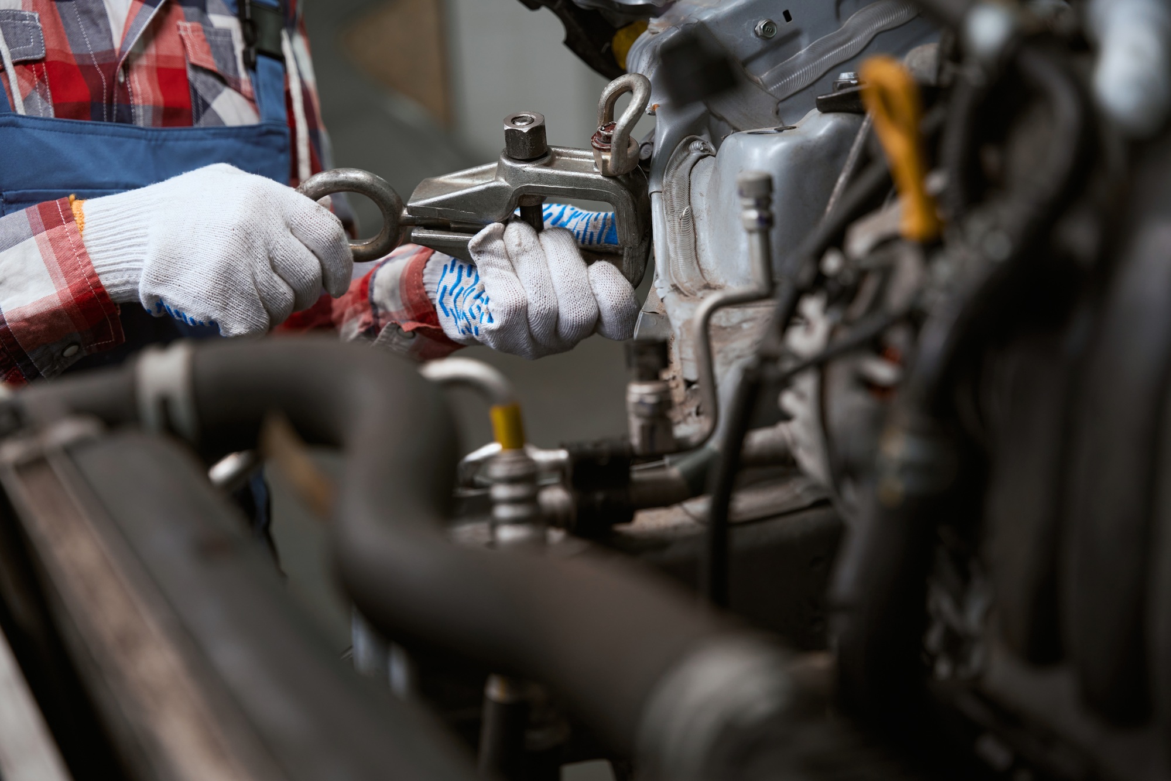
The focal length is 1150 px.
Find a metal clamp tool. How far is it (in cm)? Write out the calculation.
Location: (515, 187)
Endpoints: (297, 190), (638, 169)
Size in pixels = √((638 − 297)² + (190 − 169)²) = 342 px
Real size ≈ 26.0 cm
Depth = focal length × real size / size in pixels = 1150 × 26.0 / 342 = 87.4 cm
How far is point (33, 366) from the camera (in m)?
0.885
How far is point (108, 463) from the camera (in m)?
0.472
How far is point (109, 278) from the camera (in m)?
0.863
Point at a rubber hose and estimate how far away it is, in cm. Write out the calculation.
Location: (408, 521)
Endpoints: (34, 386), (654, 679)
Size in pixels = √((654 − 34)² + (679 − 386)²) = 686 px
Real size ≈ 26.6 cm
Depth = focal length × real size / size in pixels = 1150 × 26.6 / 686 = 44.6 cm
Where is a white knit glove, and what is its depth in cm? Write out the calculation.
Location: (218, 250)
Endpoints: (82, 238), (351, 262)
Size in pixels = √((351 − 82)² + (262 − 238)²) = 270 px
Real size ≈ 20.3 cm
Depth = focal length × real size / size in pixels = 1150 × 20.3 / 270 = 86.5 cm
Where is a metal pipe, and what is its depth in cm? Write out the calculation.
Location: (725, 298)
Endpoints: (690, 448), (767, 174)
Size in pixels = √((767 − 690)² + (448 − 174)²) = 285 px
Real size ≈ 14.7 cm
Depth = focal length × real size / size in pixels = 1150 × 14.7 / 285 = 59.3 cm
